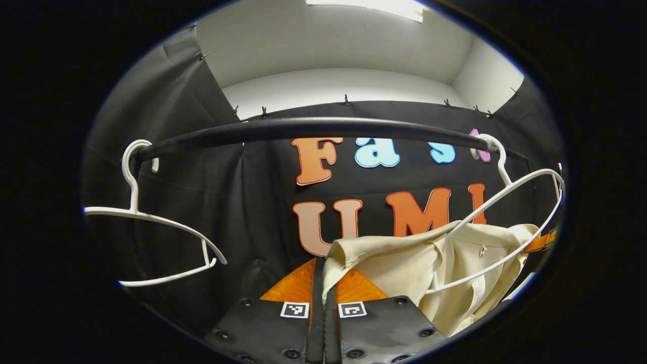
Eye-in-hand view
The cream woven cotton shirt seen at (405,263) and the black rubber-sleeved rail seen at (314,129) sit about 0.20 m from each other.
The cream woven cotton shirt seen at (405,263) is at a depth of 0.16 m.
Pixel (291,116) is farther from the camera than the black rubber-sleeved rail seen at (314,129) by 0.80 m.
Ranking pixel (278,124) and pixel (188,161) by depth, the farther comes out as pixel (188,161).
Pixel (366,185) is at a depth of 0.70 m.
From the lens, pixel (450,213) is about 0.60 m away.
